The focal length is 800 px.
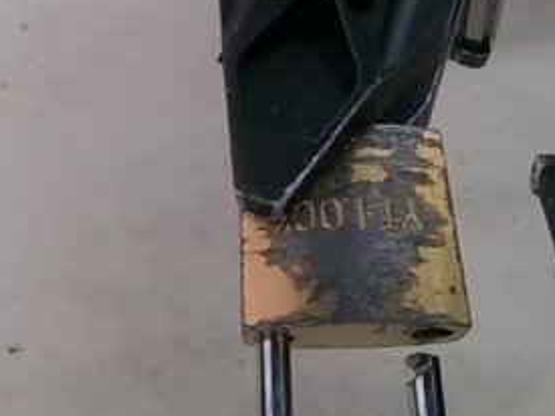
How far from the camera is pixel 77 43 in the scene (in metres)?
0.266

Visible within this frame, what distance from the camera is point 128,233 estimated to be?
0.225 meters

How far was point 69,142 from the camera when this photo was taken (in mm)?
242

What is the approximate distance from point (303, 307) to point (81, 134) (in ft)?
0.552

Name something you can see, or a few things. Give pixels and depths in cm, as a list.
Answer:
- brass padlock (358, 265): 9.4 cm

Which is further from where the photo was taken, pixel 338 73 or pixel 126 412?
pixel 126 412

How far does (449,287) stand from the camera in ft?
0.313

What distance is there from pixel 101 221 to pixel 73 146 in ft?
0.099

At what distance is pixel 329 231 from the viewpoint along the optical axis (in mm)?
95

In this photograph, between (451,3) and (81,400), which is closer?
(451,3)

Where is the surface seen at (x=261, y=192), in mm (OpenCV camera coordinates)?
(-2, -2, 94)

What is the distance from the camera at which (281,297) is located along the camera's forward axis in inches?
3.69

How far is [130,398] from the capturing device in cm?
19.9

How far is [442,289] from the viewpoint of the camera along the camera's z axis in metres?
0.095

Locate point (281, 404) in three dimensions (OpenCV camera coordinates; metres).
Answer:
(0.000, 0.023, 0.098)

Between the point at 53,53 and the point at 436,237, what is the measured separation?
7.86 inches
